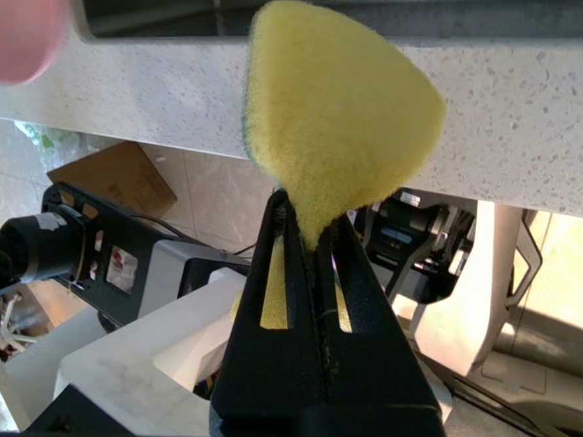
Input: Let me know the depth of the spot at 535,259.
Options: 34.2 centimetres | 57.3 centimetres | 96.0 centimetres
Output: 96.0 centimetres
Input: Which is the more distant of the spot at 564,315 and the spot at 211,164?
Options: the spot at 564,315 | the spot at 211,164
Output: the spot at 211,164
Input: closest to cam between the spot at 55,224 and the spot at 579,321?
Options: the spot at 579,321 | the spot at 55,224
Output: the spot at 55,224
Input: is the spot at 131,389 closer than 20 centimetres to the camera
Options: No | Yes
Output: No
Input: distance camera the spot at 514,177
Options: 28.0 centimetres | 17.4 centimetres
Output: 28.0 centimetres
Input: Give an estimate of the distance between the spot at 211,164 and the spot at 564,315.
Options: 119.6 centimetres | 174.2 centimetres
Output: 119.6 centimetres
